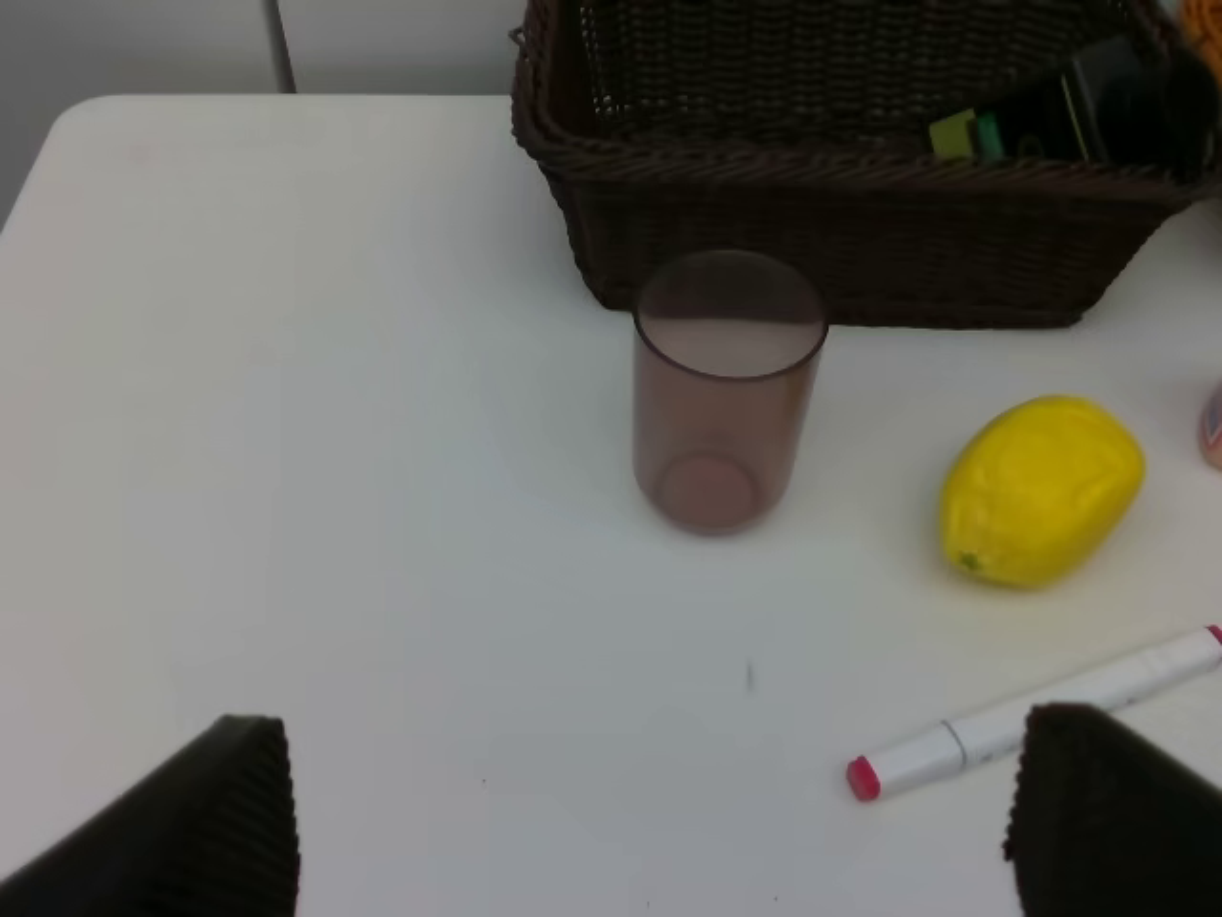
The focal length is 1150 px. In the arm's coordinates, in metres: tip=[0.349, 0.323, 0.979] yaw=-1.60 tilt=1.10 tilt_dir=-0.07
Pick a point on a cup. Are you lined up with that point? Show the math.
Cup: at (732, 325)
Where the gripper would land if it went straight down: below the image
Offset right in the image ~ 0.049 m
Offset up in the image ~ 0.236 m
Image right, in the arm's axes = (cos(yaw), sin(yaw)) = (cos(-1.60), sin(-1.60)) = (-0.029, -1.000)
Image up, in the arm's axes = (-sin(yaw), cos(yaw)) = (1.000, -0.029)
Move = offset right * image right + offset up * image up = 0.049 * (-0.029, -1.000) + 0.236 * (1.000, -0.029) = (0.235, -0.056) m
Target = tip + move = (0.349, 0.323) + (0.235, -0.056) = (0.584, 0.267) m
Distance to move = sqrt(0.235**2 + (-0.056)**2) = 0.242 m
Lined up (within 0.02 m)? 0.242 >= 0.02, so no
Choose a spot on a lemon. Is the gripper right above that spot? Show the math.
Lemon: at (1045, 478)
Where the gripper would land if it went straight down: below the image
Offset right in the image ~ 0.163 m
Offset up in the image ~ 0.202 m
Image right, in the arm's axes = (cos(yaw), sin(yaw)) = (cos(-1.60), sin(-1.60)) = (-0.029, -1.000)
Image up, in the arm's axes = (-sin(yaw), cos(yaw)) = (1.000, -0.029)
Move = offset right * image right + offset up * image up = 0.163 * (-0.029, -1.000) + 0.202 * (1.000, -0.029) = (0.197, -0.169) m
Target = tip + move = (0.349, 0.323) + (0.197, -0.169) = (0.546, 0.154) m
Distance to move = sqrt(0.197**2 + (-0.169)**2) = 0.260 m
Lined up (within 0.02 m)? 0.260 >= 0.02, so no
